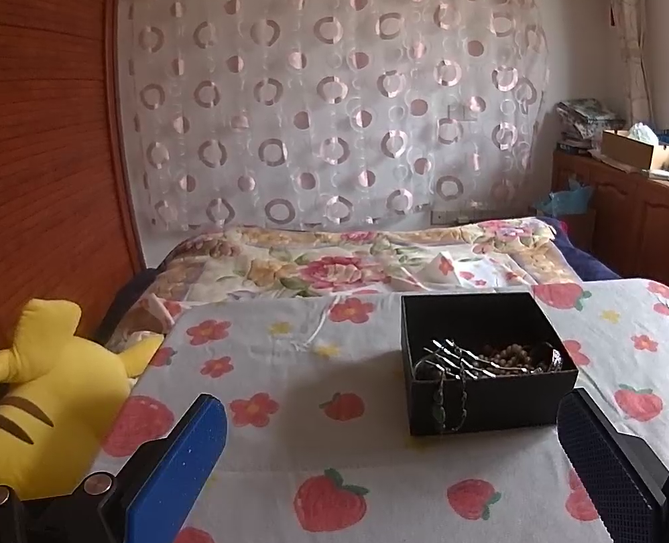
| point (x=136, y=79) distance from viewpoint (m) | 1.87 |
| spatial distance point (x=143, y=104) to point (x=572, y=221) (m) | 2.30 |
| farther one between point (x=493, y=408) and point (x=143, y=104) | point (x=143, y=104) |
| estimated depth of point (x=251, y=181) (m) | 2.14 |
| nearer the camera, point (x=443, y=171) or point (x=572, y=221) | point (x=572, y=221) |
| point (x=164, y=317) z distance from camera (m) | 0.88 |
